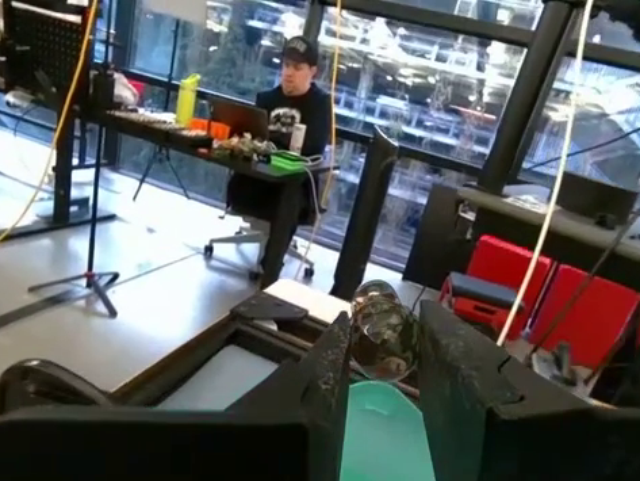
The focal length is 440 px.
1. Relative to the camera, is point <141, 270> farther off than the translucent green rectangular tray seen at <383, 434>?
yes
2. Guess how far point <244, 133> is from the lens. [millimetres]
approximately 2034 millimetres
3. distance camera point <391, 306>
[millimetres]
approximately 114 millimetres
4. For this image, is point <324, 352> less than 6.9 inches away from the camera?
yes
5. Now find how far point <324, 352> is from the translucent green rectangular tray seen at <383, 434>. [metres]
approximately 0.242 metres
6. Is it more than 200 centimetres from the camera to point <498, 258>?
yes
